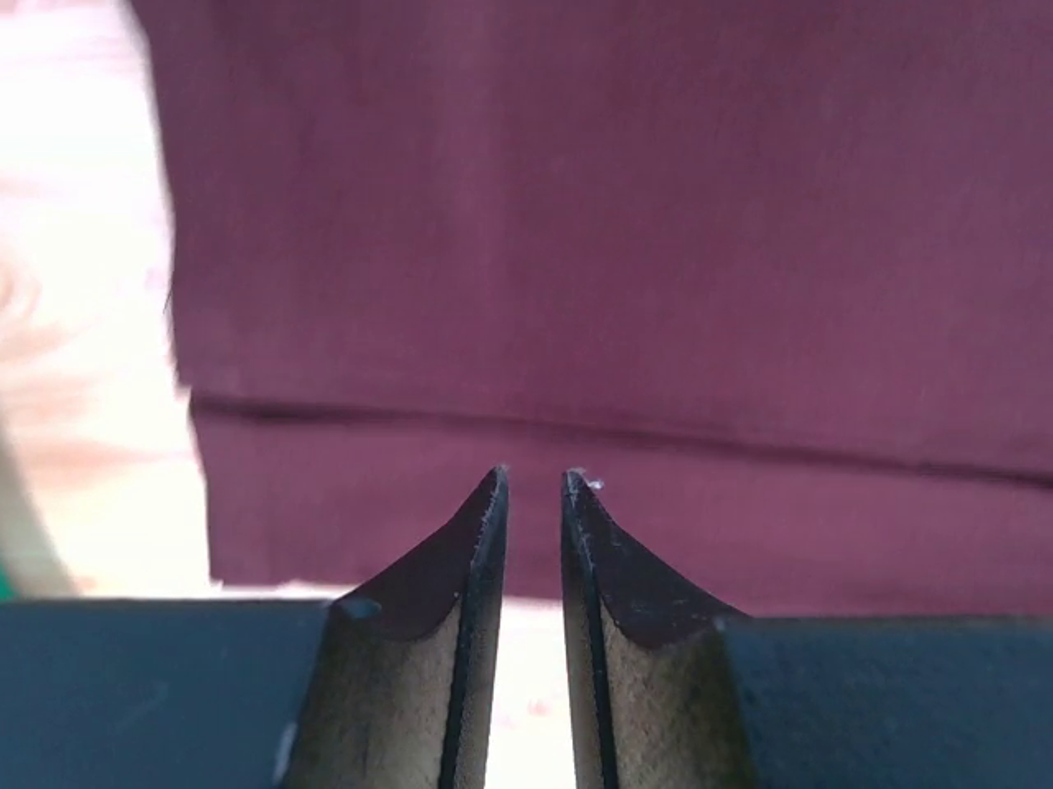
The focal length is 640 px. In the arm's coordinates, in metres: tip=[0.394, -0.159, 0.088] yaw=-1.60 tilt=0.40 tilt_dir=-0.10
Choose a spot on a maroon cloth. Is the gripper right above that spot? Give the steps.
Maroon cloth: pixel (609, 237)
Spot straight below the gripper: (528, 362)
Gap right in the image ≈ 0.025 m
Gap up in the image ≈ 0.042 m
Image right, in the arm's axes = (cos(yaw), sin(yaw)) = (cos(-1.60), sin(-1.60)) = (-0.029, -1.000)
Image up, in the arm's axes = (-sin(yaw), cos(yaw)) = (1.000, -0.029)
Move = gap right × image right + gap up × image up = 0.025 × (-0.029, -1.000) + 0.042 × (1.000, -0.029) = (0.041, -0.026) m
Goal = tip + move = (0.394, -0.159) + (0.041, -0.026) = (0.435, -0.185) m
Length of the move = √(0.041² + (-0.026)²) = 0.049 m
Lined up (within 0.02 m)? 0.049 ≥ 0.02, so no
